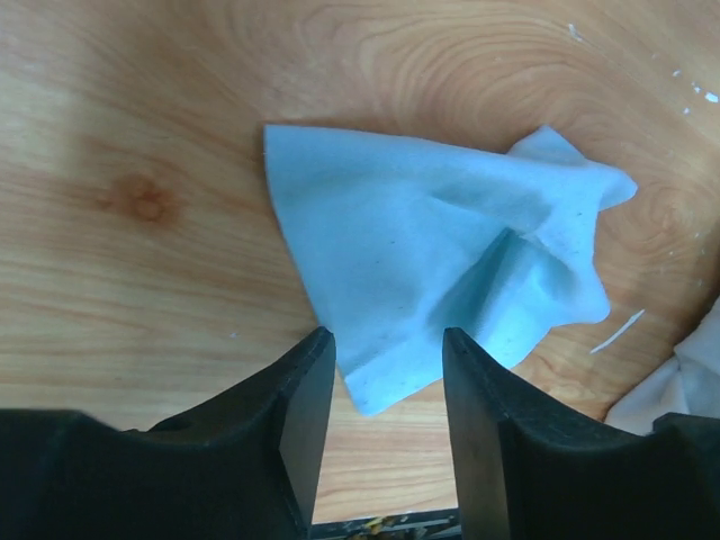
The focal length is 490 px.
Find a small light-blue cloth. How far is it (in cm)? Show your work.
Position in the image: (438, 231)
Edges: (301, 277), (615, 168)
Size in the image = sqrt((615 - 301)**2 + (277 - 168)**2) = 332 px
True size ~ 10.3 cm
Depth = focal length * true size / size in the image = 490 * 10.3 / 332 = 15.2 cm
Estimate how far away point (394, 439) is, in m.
0.19
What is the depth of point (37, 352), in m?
0.12
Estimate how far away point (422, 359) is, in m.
0.17
